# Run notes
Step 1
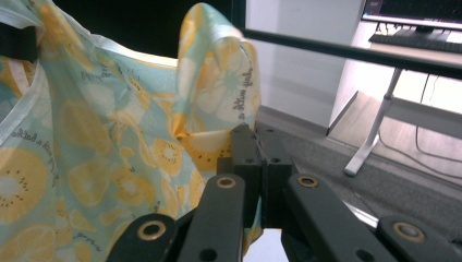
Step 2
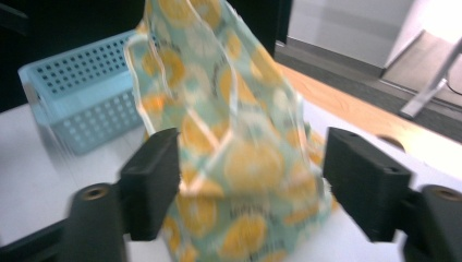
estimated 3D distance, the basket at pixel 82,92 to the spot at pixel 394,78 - 1.78 m
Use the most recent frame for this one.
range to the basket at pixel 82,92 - 0.51 m
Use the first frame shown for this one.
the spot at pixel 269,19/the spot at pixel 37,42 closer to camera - the spot at pixel 37,42
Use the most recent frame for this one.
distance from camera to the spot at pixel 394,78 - 1.56 m
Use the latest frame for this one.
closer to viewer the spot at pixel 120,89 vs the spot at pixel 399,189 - the spot at pixel 399,189
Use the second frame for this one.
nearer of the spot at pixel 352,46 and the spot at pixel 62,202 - the spot at pixel 62,202
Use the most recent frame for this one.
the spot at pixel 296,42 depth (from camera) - 1.89 m
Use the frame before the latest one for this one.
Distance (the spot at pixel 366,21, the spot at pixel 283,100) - 0.77 m
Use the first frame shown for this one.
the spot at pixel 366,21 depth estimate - 1.25 m
